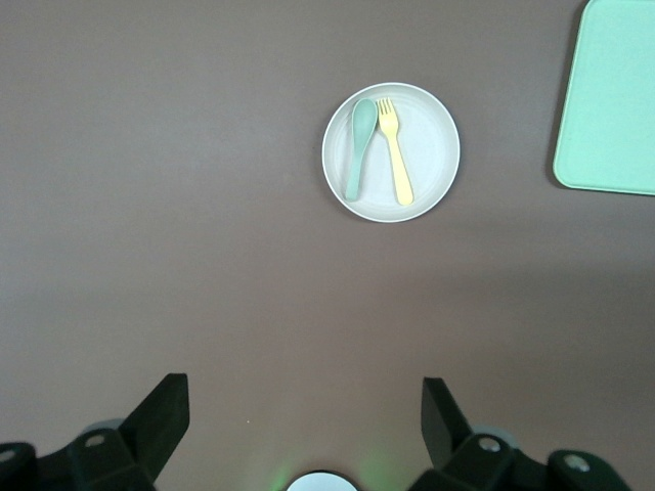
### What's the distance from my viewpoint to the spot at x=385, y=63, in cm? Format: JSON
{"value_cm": 57.9}

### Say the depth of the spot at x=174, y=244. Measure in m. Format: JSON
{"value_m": 0.649}

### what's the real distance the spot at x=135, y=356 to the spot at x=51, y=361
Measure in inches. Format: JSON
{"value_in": 6.2}

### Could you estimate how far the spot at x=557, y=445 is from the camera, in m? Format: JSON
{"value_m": 0.668}

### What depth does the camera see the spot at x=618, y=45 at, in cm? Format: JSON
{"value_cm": 54.6}

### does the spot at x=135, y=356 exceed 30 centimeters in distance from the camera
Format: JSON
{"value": true}

